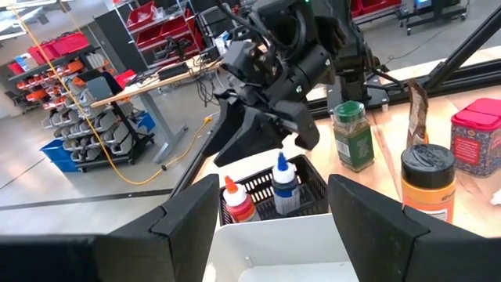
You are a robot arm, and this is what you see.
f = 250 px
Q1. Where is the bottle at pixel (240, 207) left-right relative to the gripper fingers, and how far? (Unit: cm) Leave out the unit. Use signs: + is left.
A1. 2.6

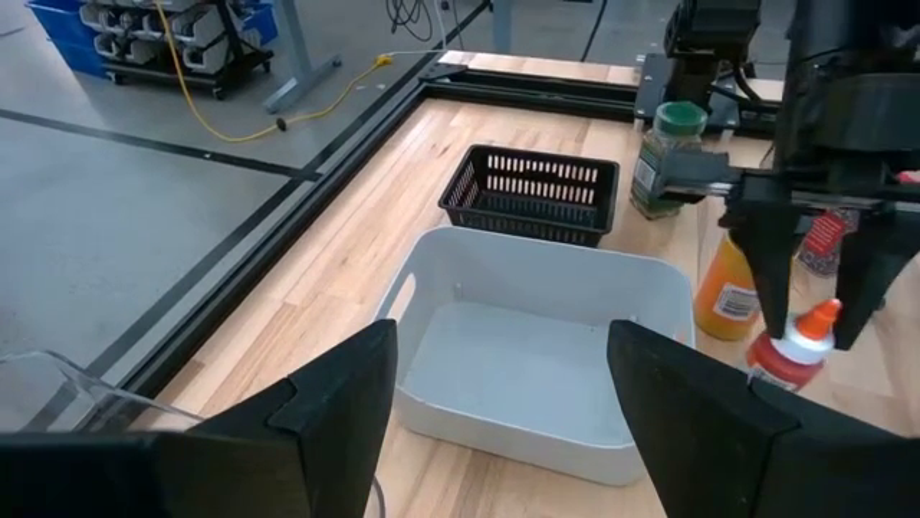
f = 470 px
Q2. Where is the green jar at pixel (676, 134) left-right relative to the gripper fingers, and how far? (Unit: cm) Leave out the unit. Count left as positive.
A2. -18.2

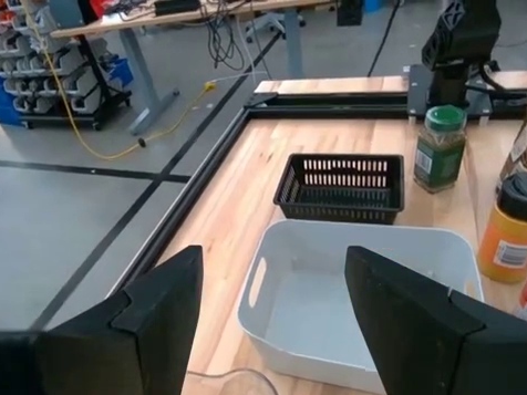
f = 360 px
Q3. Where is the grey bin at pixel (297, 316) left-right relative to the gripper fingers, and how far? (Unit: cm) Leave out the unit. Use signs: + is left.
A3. -4.6

